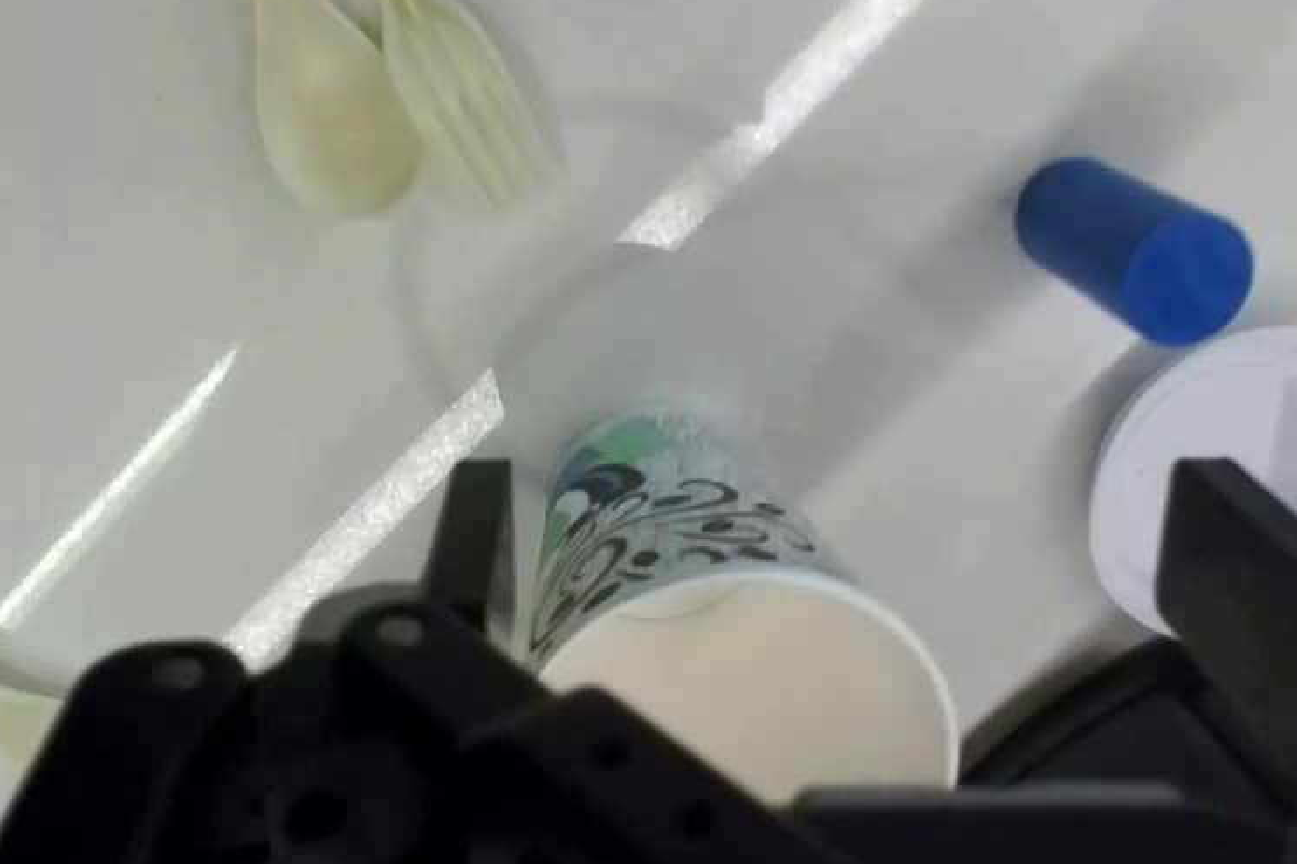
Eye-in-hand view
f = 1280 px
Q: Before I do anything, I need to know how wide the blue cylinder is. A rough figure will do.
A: I'd estimate 3 centimeters.
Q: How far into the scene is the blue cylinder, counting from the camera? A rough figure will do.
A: 27 centimeters from the camera.
